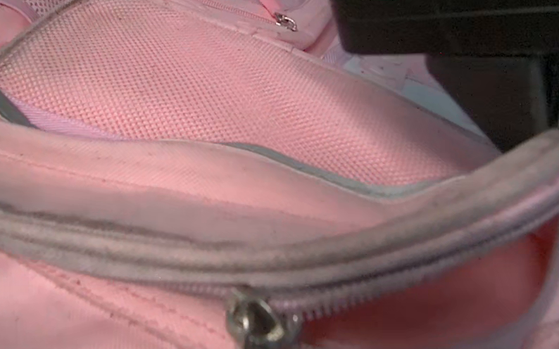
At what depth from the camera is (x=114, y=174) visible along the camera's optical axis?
139mm

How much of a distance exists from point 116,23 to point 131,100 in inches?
1.87

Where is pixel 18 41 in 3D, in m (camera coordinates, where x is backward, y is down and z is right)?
(-0.180, -0.050, -0.106)

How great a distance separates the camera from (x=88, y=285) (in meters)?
0.112

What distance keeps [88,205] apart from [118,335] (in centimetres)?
3.7

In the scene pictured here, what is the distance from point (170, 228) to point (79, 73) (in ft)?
0.273

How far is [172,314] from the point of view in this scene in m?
0.103

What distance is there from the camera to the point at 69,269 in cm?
11.3

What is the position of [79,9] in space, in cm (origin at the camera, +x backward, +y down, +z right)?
(-19.7, -6.8, -8.8)

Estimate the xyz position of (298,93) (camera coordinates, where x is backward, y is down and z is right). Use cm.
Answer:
(-18.1, -2.9, 0.6)

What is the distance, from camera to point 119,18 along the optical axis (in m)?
0.195

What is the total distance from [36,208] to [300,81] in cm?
10.3

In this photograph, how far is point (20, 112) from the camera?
0.523 ft

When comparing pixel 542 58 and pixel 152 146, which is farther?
pixel 152 146

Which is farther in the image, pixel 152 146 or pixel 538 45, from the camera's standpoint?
pixel 152 146

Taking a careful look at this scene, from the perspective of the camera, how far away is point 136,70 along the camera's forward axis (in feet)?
0.567

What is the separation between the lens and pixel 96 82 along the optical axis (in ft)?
0.546

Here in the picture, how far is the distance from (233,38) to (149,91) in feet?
0.157

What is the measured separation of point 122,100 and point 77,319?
0.261 ft

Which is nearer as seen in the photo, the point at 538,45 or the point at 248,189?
the point at 538,45

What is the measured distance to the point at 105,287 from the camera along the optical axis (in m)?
0.110
